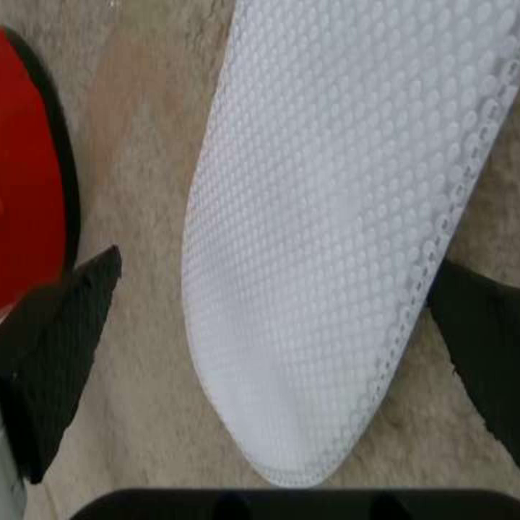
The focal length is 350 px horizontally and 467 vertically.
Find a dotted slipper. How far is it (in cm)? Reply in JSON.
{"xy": [336, 217], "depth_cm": 12.4}
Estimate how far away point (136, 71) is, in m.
0.204
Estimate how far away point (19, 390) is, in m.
0.072
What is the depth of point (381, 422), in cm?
13.7
